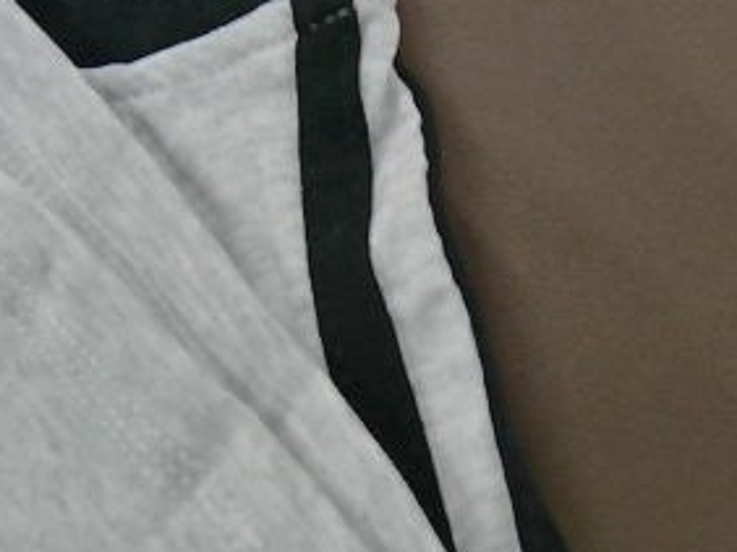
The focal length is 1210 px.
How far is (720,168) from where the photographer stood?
7.89 inches

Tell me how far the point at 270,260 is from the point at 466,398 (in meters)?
0.042

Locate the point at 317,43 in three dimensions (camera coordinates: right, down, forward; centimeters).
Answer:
(-0.9, -4.0, 21.2)

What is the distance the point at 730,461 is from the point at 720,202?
43 millimetres

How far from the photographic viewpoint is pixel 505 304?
202 millimetres

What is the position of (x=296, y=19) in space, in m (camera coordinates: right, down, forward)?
(-0.012, -0.044, 0.213)

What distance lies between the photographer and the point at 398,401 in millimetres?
202

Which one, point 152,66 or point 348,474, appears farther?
point 152,66

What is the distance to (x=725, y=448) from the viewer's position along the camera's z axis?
0.640 ft

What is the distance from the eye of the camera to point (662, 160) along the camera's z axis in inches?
7.93

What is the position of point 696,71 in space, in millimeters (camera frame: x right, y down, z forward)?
(55, -34, 203)

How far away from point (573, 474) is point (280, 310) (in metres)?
0.057

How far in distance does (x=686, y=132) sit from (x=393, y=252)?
0.172 ft

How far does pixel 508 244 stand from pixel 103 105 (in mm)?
73

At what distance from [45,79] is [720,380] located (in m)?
0.124

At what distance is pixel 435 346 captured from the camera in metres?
0.202

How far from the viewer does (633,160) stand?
20.2 cm

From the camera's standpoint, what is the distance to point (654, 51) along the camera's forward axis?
0.204m

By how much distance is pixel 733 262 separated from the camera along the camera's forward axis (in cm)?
19.8
